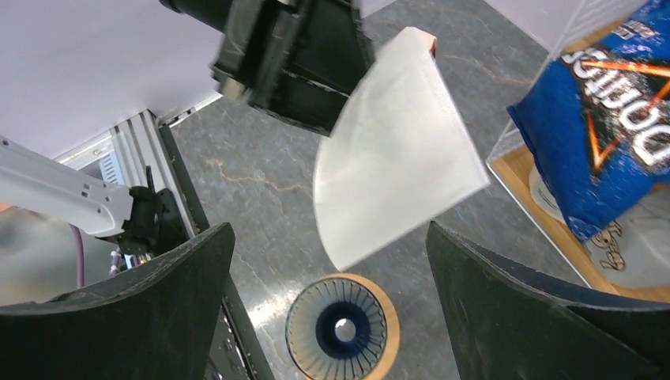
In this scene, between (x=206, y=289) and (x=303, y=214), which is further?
(x=303, y=214)

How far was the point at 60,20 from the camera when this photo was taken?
533mm

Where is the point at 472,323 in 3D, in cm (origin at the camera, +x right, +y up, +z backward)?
(4.2, -4.0, -10.3)

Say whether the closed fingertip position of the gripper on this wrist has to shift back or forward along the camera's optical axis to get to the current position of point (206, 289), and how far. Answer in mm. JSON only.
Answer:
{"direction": "back", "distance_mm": 32}

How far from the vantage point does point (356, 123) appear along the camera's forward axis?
0.183m

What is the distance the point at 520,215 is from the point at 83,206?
1.967ft

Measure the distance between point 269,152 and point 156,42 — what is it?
0.959ft

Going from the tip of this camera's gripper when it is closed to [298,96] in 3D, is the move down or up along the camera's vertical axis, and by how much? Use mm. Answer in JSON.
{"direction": "up", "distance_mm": 65}

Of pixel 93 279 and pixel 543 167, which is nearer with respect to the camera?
pixel 543 167

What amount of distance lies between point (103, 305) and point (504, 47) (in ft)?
2.494

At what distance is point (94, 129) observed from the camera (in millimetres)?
710

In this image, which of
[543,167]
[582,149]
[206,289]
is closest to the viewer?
[206,289]

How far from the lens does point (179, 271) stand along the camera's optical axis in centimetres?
9.8

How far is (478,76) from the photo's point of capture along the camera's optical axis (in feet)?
2.093

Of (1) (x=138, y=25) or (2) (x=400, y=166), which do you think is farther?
(1) (x=138, y=25)

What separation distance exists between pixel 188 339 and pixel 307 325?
0.929 feet

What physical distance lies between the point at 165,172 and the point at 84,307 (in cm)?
66.0

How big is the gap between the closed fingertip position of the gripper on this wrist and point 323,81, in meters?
0.076

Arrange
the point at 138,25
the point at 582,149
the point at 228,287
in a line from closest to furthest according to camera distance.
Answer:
the point at 582,149, the point at 228,287, the point at 138,25

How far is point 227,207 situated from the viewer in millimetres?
608

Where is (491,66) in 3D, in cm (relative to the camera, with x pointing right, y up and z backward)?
(30.1, 23.7, -64.3)

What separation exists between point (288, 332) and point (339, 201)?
0.739 ft

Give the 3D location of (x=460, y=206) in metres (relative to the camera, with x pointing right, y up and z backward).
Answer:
(0.203, -0.025, -0.545)

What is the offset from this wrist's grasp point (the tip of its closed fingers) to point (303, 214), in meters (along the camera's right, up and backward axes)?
(-0.050, -0.022, -0.431)

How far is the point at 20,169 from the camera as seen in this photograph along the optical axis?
13.50 inches

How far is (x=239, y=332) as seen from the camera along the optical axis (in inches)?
20.72

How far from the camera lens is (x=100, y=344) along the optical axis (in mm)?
65
